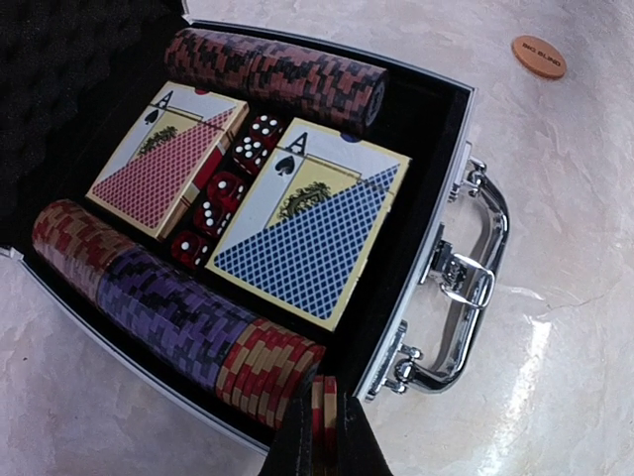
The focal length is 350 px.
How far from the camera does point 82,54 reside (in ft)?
0.511

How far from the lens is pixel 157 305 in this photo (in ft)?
0.423

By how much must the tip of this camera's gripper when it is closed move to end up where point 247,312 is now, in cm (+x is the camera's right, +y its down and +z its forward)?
(-3.0, -2.1, 4.2)

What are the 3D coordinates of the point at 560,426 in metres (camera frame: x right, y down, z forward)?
(0.126, 0.098, 0.133)

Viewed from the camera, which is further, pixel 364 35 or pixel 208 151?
pixel 364 35

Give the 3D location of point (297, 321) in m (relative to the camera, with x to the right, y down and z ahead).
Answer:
(-0.009, 0.035, 0.142)

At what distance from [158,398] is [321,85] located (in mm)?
181

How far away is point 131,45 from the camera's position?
0.188m

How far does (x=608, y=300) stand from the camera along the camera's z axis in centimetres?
15.1

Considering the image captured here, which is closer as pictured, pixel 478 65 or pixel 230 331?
pixel 230 331

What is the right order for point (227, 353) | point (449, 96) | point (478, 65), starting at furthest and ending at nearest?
point (478, 65), point (449, 96), point (227, 353)

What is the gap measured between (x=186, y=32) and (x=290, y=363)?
20.4 centimetres

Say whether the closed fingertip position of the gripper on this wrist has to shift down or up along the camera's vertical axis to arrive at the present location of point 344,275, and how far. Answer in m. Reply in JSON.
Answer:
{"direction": "up", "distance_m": 0.035}

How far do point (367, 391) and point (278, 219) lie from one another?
0.083 meters

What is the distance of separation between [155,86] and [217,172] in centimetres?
8.0

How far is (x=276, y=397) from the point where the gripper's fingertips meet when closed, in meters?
0.026

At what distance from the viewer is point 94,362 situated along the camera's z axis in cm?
16.6

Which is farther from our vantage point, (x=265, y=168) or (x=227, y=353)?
(x=265, y=168)

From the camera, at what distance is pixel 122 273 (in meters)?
0.136

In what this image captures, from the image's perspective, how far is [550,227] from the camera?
0.170 meters

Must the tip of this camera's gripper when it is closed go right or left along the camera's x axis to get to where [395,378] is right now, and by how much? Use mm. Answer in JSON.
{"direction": "right", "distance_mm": 30}

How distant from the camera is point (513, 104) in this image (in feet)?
0.660

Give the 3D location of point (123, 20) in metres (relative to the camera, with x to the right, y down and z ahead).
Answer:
(-0.125, -0.139, 0.170)

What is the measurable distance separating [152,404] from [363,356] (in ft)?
0.382

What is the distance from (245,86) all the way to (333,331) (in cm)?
14.0

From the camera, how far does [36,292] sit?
0.184 metres

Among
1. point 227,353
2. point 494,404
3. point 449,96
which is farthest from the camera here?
point 449,96
